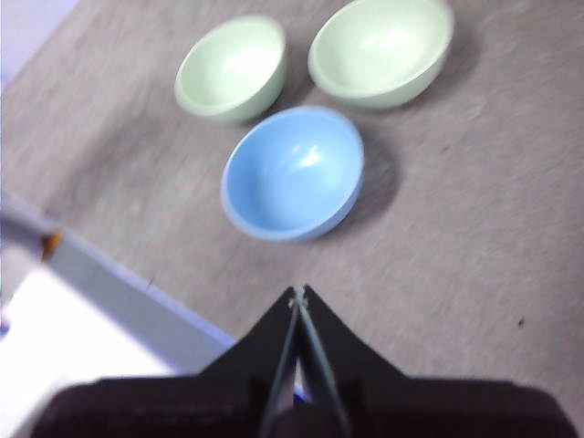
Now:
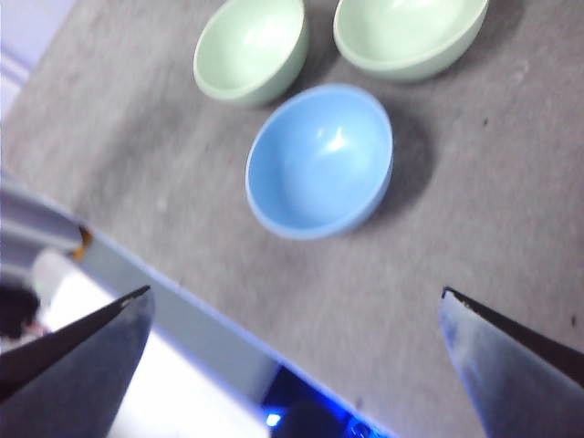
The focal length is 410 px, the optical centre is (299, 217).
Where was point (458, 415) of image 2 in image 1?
hidden
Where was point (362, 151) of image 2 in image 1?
[335, 167]
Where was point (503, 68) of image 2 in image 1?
[461, 103]
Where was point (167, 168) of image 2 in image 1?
[143, 176]
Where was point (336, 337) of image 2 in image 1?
hidden
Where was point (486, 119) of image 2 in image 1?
[446, 146]
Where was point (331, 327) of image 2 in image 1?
hidden
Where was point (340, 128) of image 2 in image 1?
[315, 146]
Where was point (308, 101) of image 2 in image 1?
[288, 118]
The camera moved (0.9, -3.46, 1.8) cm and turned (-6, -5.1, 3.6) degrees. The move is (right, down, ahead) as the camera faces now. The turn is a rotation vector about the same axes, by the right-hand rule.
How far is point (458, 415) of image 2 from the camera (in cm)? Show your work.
In image 1: hidden, so can't triangulate
Depth by eye ≈ 29.1 cm
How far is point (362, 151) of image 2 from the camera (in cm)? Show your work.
In image 1: (335, 167)
Lens distortion: small
With the camera's turn undone = (335, 167) rotated by (6, 5.1, -3.6) degrees = (369, 118)
Disparity in y = 118 - 151 = -33 px
Pixels from centre = 118 - 217 = -99 px
Depth = (focal length × move down - pixels from centre × move ahead) / disparity = (410 × (-3.46) - (-99) × 1.8) / (-33) = (-1418.6 - (-178.2)) / (-33) = -1240.4 / (-33) = 37.6 cm
